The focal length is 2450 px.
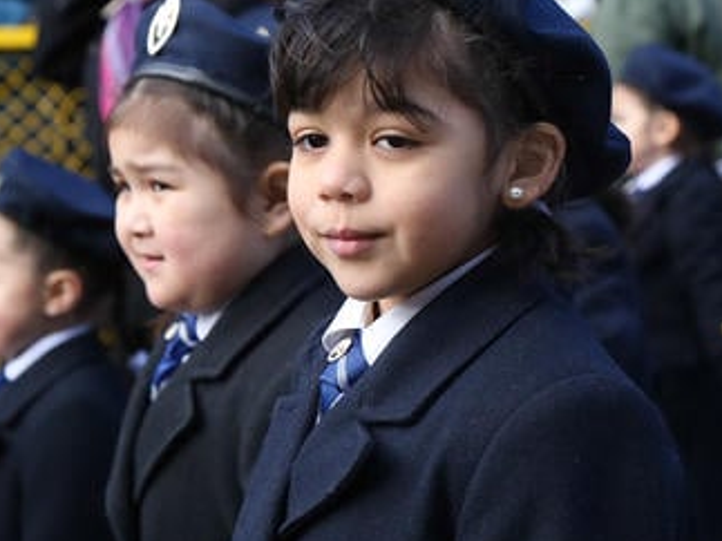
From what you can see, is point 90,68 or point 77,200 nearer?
point 77,200

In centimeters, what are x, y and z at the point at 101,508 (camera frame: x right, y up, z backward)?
(-40, -37, -385)

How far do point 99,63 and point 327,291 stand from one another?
2.47m

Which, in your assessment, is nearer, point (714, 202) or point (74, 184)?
point (74, 184)

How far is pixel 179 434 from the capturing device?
328 cm

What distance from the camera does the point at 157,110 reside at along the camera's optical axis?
11.4 feet

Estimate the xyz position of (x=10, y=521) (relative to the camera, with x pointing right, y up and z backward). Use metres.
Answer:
(-0.56, -0.40, -3.93)

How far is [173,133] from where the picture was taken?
3.45m

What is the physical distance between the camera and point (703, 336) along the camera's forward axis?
6.05 metres

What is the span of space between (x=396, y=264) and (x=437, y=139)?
131mm

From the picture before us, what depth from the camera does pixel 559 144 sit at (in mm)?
2462

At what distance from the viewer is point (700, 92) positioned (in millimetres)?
5994

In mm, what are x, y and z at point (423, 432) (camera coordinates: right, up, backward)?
(60, -156, -2355)

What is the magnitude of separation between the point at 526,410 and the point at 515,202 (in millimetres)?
244

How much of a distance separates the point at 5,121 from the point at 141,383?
441 centimetres

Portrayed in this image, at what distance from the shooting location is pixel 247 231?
11.3 ft

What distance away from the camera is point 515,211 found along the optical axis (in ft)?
8.10

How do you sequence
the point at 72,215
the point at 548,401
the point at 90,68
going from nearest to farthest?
the point at 548,401 < the point at 72,215 < the point at 90,68

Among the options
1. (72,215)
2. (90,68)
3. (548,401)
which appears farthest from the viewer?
(90,68)

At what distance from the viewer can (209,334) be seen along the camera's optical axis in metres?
3.42

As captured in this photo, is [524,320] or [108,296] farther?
[108,296]

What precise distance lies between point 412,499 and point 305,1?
1.70 feet

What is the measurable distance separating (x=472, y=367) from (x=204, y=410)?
3.19 feet
